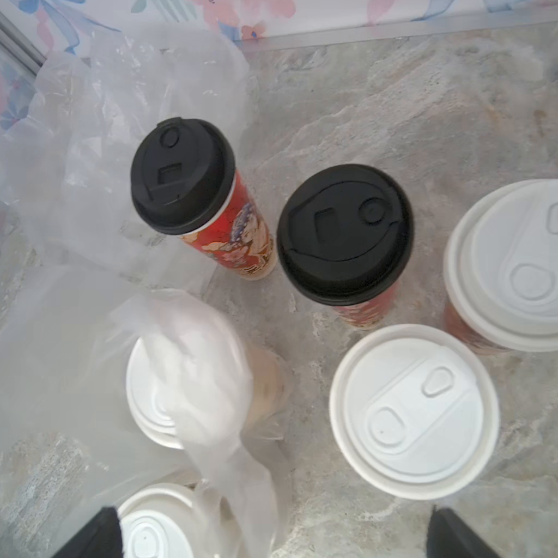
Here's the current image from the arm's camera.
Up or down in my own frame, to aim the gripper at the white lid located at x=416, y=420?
down
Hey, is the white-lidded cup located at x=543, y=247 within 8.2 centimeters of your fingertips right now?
nope
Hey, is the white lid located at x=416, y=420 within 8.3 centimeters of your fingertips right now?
nope
